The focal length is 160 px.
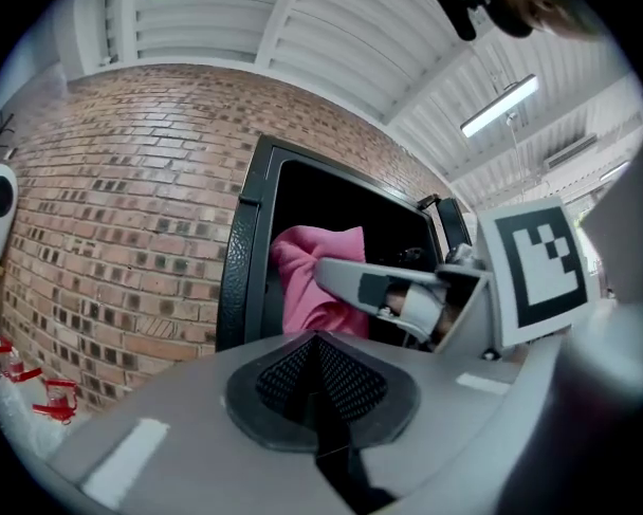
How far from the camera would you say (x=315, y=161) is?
194 mm

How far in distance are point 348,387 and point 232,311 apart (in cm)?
9.3

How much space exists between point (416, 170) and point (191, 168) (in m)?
1.866

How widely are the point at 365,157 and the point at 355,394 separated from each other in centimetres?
122.1

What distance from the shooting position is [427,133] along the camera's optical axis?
5.351ft

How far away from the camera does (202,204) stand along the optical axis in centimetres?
43.6

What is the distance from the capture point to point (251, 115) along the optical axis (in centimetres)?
61.9

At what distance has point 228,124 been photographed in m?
0.547

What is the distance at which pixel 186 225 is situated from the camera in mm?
400

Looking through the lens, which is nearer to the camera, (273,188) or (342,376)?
(342,376)

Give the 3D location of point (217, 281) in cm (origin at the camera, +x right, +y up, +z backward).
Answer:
(-30.2, -7.3, -41.2)

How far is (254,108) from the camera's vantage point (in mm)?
642

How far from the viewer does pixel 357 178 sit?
227 millimetres

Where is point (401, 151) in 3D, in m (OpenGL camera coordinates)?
(0.843, 1.098, -1.381)

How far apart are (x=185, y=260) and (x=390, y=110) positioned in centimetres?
235.9

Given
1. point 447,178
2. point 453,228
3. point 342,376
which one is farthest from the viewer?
point 447,178

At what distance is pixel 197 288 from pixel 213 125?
72.1cm

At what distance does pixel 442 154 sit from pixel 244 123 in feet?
9.354

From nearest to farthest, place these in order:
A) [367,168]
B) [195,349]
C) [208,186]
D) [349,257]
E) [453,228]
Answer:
[349,257]
[453,228]
[195,349]
[208,186]
[367,168]

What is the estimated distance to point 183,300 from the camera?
0.353 meters

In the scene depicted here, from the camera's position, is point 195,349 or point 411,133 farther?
point 411,133

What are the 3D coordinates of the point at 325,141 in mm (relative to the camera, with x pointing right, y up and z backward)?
(26, 693, -819)

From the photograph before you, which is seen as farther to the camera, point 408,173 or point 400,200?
point 408,173
